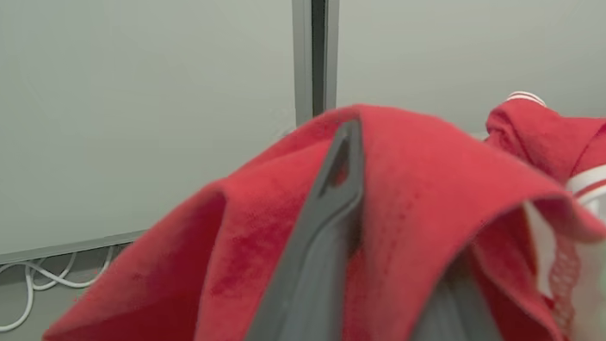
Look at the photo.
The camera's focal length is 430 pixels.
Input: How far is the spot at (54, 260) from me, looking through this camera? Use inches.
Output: Estimated at 34.0 inches.
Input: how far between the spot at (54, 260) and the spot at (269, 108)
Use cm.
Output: Around 48.8 centimeters.
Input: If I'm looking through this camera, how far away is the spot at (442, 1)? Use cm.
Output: 67.6 centimeters.
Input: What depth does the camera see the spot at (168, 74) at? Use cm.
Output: Roughly 66.6 centimeters from the viewpoint.
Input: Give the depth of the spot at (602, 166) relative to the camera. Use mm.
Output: Somewhere near 219 millimeters.
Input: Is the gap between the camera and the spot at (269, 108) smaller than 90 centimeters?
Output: Yep.
